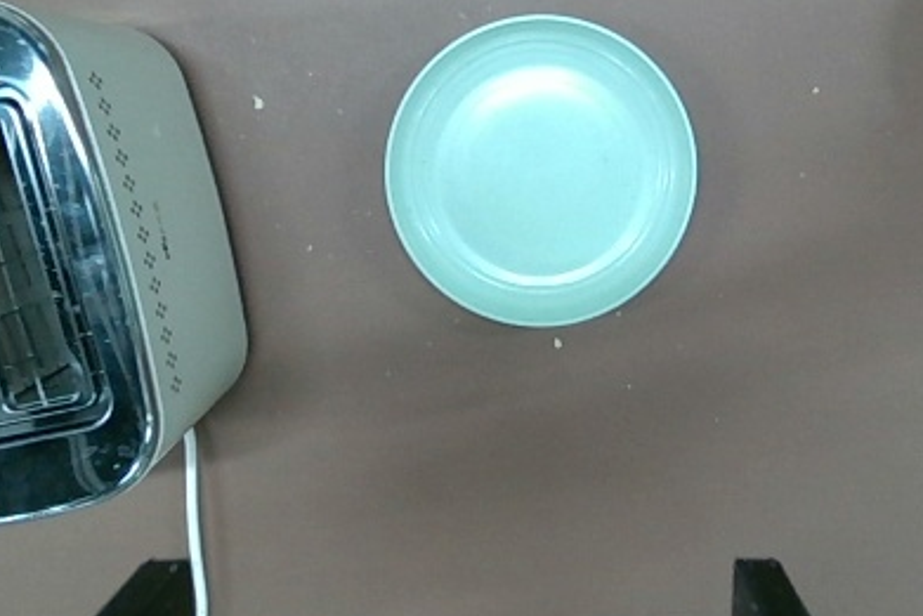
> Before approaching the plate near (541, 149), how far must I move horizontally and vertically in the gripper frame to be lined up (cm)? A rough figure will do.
right by 2cm, up by 8cm
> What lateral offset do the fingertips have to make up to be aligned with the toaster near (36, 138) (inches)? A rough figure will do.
left by 8in
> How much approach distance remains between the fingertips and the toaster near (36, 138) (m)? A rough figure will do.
approximately 0.26m
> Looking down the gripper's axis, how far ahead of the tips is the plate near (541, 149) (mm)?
approximately 442mm
